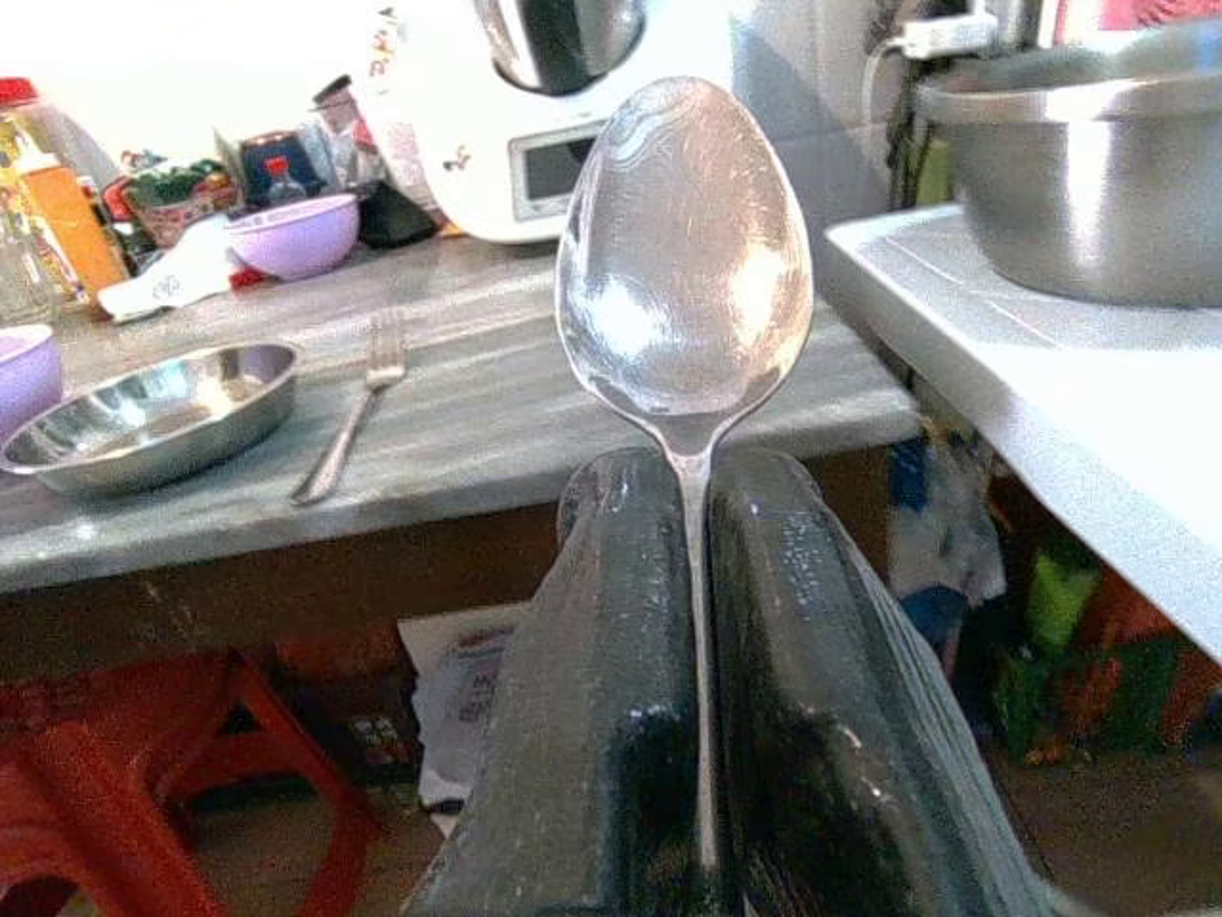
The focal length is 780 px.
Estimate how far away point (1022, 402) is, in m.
0.331
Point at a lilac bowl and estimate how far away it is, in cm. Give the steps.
Location: (298, 239)
Endpoints: (237, 254), (358, 226)
Apparent size = √((358 − 237)² + (254 − 226)²) = 124 px
Physical size ≈ 12.5 cm
Distance = focal length × physical size ÷ apparent size = 780 × 12.5 ÷ 124 = 78.6 cm
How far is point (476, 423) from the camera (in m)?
0.394
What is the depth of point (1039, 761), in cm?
92.5
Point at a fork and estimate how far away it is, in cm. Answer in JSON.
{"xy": [388, 358], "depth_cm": 50.9}
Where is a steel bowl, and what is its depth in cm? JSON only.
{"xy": [128, 411], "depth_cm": 46.4}
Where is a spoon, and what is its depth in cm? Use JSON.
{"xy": [684, 295], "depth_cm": 12.0}
